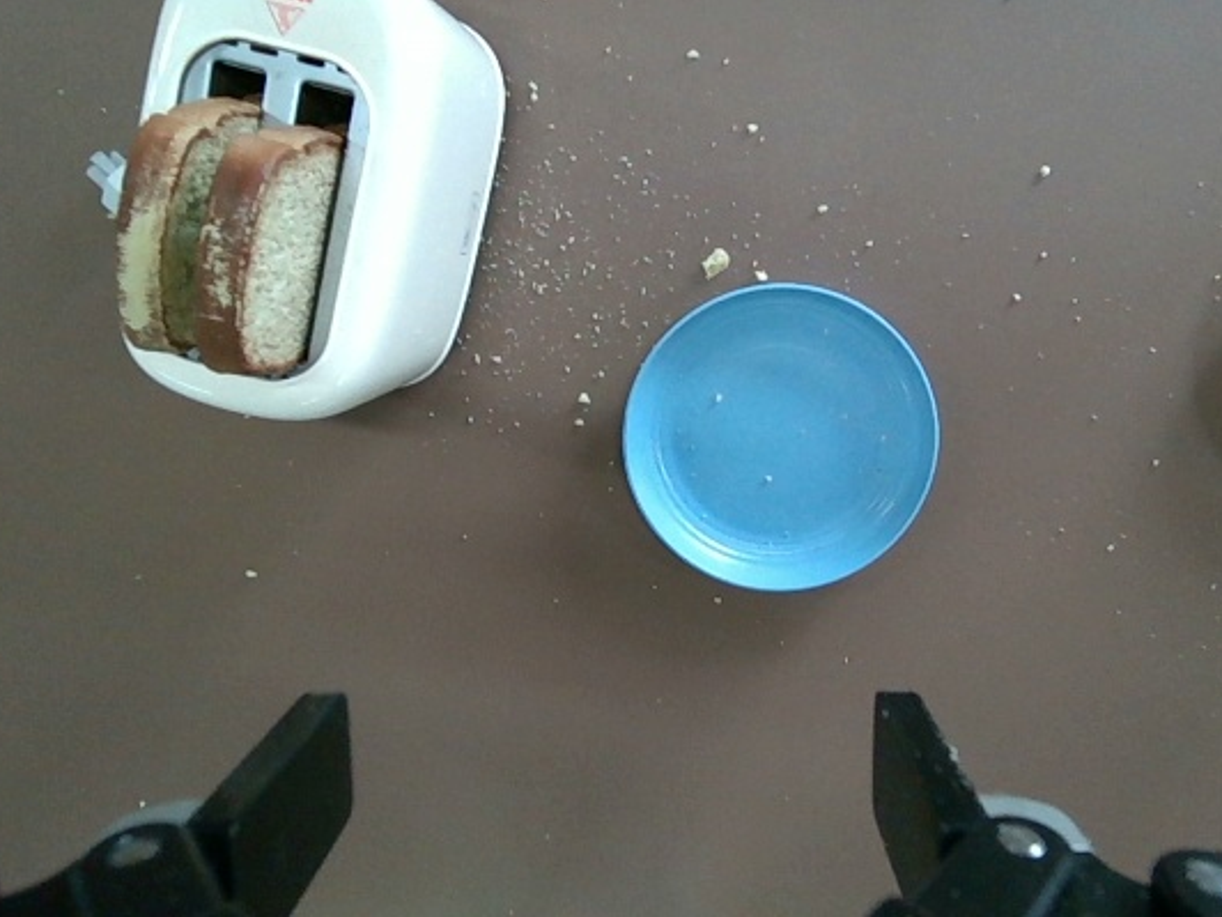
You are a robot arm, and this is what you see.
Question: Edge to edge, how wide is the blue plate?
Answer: 19.7 cm

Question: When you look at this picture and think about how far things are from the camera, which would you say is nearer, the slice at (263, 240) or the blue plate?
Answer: The slice

